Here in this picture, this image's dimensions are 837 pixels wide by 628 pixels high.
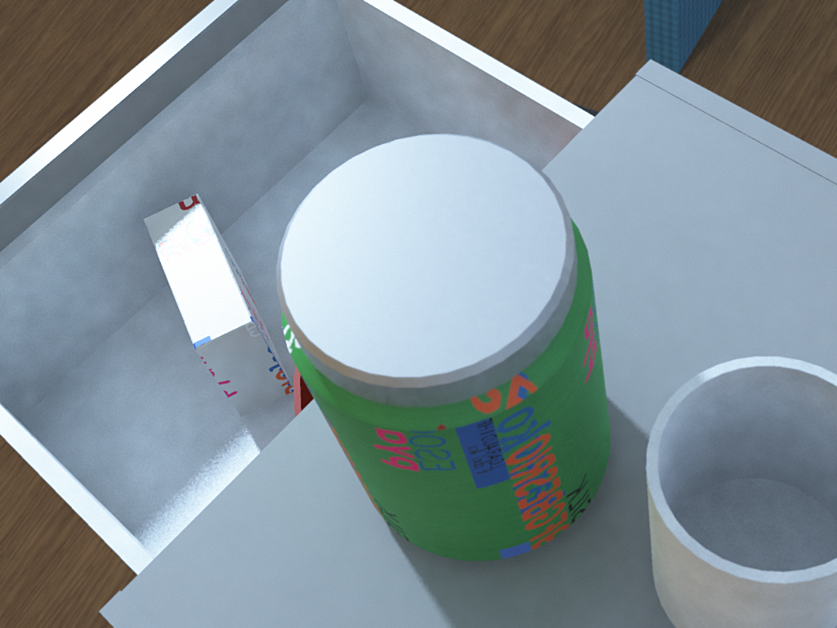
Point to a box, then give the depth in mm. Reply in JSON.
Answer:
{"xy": [217, 306], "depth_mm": 560}

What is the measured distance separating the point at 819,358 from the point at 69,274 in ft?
1.16

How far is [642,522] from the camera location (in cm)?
41.5

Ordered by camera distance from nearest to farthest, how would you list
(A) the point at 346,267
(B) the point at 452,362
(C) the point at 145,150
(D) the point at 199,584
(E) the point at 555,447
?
(B) the point at 452,362, (A) the point at 346,267, (E) the point at 555,447, (D) the point at 199,584, (C) the point at 145,150

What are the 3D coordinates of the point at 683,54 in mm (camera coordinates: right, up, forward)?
(436, 426, 2042)

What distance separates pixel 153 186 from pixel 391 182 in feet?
0.96

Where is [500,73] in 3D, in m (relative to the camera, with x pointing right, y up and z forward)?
(0.038, 0.111, 0.571)

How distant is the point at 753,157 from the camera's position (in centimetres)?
48.2

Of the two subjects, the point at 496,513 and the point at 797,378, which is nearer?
the point at 797,378

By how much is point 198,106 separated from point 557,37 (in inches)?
64.24

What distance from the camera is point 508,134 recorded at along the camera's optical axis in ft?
1.98

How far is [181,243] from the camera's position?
1.909 ft

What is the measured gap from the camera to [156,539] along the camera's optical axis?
583mm

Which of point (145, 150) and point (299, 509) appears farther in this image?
point (145, 150)

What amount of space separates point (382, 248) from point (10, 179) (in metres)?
0.29

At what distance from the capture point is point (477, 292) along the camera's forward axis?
1.060 feet

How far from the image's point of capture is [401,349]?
0.32m

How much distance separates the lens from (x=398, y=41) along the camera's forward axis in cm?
61.7
